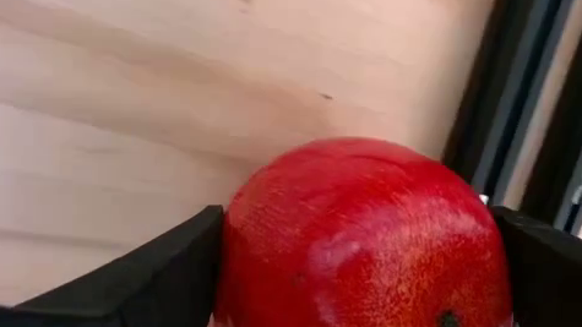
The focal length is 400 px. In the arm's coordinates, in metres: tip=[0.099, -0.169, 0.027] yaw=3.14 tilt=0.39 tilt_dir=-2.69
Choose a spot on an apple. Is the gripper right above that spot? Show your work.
Apple: pixel (357, 255)
Going straight down, the gripper lands at: (362, 221)
Gap right in the image ≈ -0.015 m
Gap up in the image ≈ 0.006 m (as if seen from straight overhead; perspective puts the point's pixel below the landing spot)
Image right, in the arm's axes = (cos(yaw), sin(yaw)) = (cos(3.14), sin(3.14)) = (-1.000, 0.002)
Image up, in the arm's axes = (-sin(yaw), cos(yaw)) = (-0.002, -1.000)
Move = gap right × image right + gap up × image up = -0.015 × (-1.000, 0.002) + 0.006 × (-0.002, -1.000) = (0.015, -0.006) m
New position = tip + move = (0.099, -0.169) + (0.015, -0.006) = (0.114, -0.175) m
Length of the move = √(0.015² + (-0.006)²) = 0.016 m
Lined up (within 0.02 m)? 0.016 < 0.02, so yes
